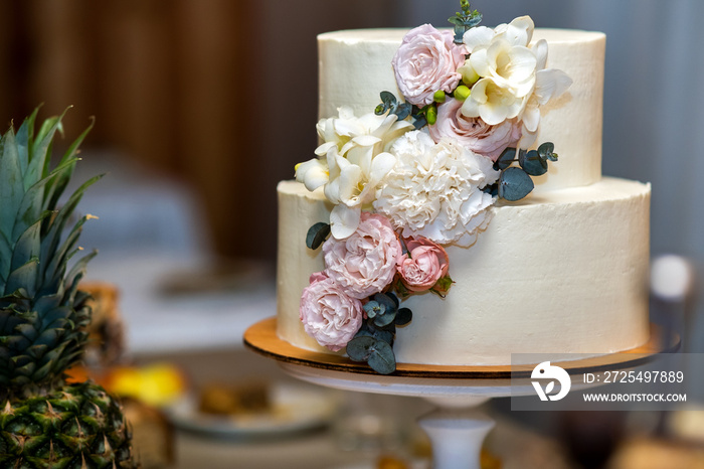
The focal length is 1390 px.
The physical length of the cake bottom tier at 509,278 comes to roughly 0.24m.
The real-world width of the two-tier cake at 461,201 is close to 0.24m.
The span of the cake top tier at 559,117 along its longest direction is 0.20m.
